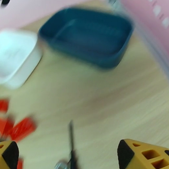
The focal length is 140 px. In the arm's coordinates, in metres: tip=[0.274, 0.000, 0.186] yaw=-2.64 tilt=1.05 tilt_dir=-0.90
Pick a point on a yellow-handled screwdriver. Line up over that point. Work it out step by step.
Yellow-handled screwdriver: pixel (72, 151)
Where the gripper would land: (94, 153)
Error right in the image ≈ -0.044 m
Error up in the image ≈ 0.006 m
Image right, in the arm's axes = (cos(yaw), sin(yaw)) = (cos(-2.64), sin(-2.64)) = (-0.877, -0.481)
Image up, in the arm's axes = (-sin(yaw), cos(yaw)) = (0.481, -0.877)
Move = error right · image right + error up · image up = -0.044 · (-0.877, -0.481) + 0.006 · (0.481, -0.877) = (0.041, 0.016) m
Target = tip + move = (0.274, 0.000) + (0.041, 0.016) = (0.315, 0.016) m
Distance to move = √(0.041² + 0.016²) = 0.044 m
Lined up before the move (within 0.02 m)? 0.044 ≥ 0.02, so no
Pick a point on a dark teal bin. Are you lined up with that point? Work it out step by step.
Dark teal bin: pixel (88, 35)
Where the gripper would land: (94, 153)
Error right in the image ≈ 0.015 m (as if seen from straight overhead; perspective puts the point's pixel left of the landing spot)
Error up in the image ≈ 0.316 m
Image right, in the arm's axes = (cos(yaw), sin(yaw)) = (cos(-2.64), sin(-2.64)) = (-0.877, -0.481)
Image up, in the arm's axes = (-sin(yaw), cos(yaw)) = (0.481, -0.877)
Move = error right · image right + error up · image up = 0.015 · (-0.877, -0.481) + 0.316 · (0.481, -0.877) = (0.139, -0.284) m
Target = tip + move = (0.274, 0.000) + (0.139, -0.284) = (0.413, -0.284) m
Distance to move = √(0.139² + (-0.284)²) = 0.316 m
Lined up (within 0.02 m)? 0.316 ≥ 0.02, so no
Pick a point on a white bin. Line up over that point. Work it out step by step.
White bin: pixel (8, 56)
Where the gripper would land: (94, 153)
Error right in the image ≈ -0.268 m
Error up in the image ≈ 0.311 m
Image right, in the arm's axes = (cos(yaw), sin(yaw)) = (cos(-2.64), sin(-2.64)) = (-0.877, -0.481)
Image up, in the arm's axes = (-sin(yaw), cos(yaw)) = (0.481, -0.877)
Move = error right · image right + error up · image up = -0.268 · (-0.877, -0.481) + 0.311 · (0.481, -0.877) = (0.385, -0.144) m
Target = tip + move = (0.274, 0.000) + (0.385, -0.144) = (0.659, -0.144) m
Distance to move = √(0.385² + (-0.144)²) = 0.411 m
Lined up before the move (within 0.02 m)? 0.411 ≥ 0.02, so no
